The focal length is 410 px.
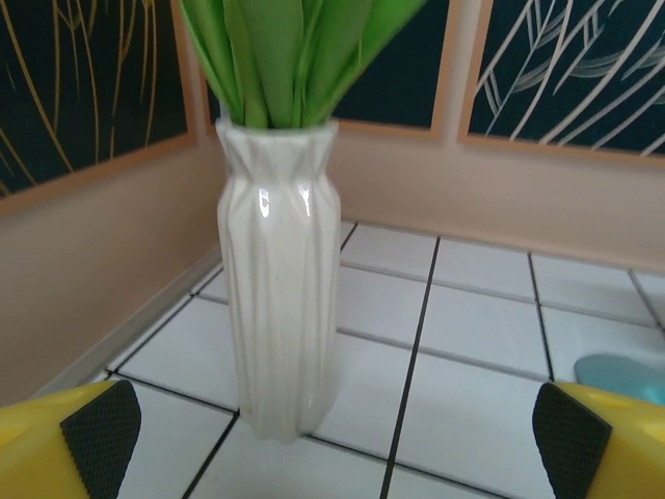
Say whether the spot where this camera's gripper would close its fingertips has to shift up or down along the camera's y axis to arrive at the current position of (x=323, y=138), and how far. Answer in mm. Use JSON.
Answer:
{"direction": "up", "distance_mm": 81}

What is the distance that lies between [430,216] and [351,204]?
10.2 centimetres

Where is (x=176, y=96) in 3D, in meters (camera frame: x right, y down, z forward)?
(-0.161, -0.163, 0.427)

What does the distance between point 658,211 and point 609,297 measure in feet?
0.42

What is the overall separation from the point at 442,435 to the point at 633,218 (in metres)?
0.35

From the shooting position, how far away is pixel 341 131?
0.50 m

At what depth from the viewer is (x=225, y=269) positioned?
0.20m

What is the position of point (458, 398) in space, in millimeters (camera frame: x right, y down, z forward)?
(87, 100, 279)

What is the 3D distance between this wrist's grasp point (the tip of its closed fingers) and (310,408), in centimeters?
15.9

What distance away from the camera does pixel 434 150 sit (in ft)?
1.57

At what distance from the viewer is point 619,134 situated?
41.5 cm

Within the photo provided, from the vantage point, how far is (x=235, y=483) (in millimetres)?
223

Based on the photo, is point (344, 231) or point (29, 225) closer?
point (29, 225)

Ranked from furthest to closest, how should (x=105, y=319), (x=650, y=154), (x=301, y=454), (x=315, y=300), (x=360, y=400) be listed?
(x=650, y=154), (x=105, y=319), (x=360, y=400), (x=301, y=454), (x=315, y=300)

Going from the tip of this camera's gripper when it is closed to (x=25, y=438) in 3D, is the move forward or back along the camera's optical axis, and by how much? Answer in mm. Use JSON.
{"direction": "back", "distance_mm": 26}

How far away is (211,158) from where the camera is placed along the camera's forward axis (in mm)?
501

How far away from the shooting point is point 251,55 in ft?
0.48

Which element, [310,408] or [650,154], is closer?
[310,408]

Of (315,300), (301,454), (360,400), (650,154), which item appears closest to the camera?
(315,300)

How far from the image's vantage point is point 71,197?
32.3 cm

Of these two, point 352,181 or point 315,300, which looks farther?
point 352,181

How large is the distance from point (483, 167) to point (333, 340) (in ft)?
1.08

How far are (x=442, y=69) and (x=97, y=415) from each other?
0.46m

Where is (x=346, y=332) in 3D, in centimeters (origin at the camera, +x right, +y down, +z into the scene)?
(1.3, 6.6, 33.8)

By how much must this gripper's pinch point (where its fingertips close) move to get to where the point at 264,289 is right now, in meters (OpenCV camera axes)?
(-0.032, -0.017, 0.097)

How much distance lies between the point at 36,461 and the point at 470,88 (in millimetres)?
472

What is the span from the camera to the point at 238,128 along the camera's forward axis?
168 millimetres
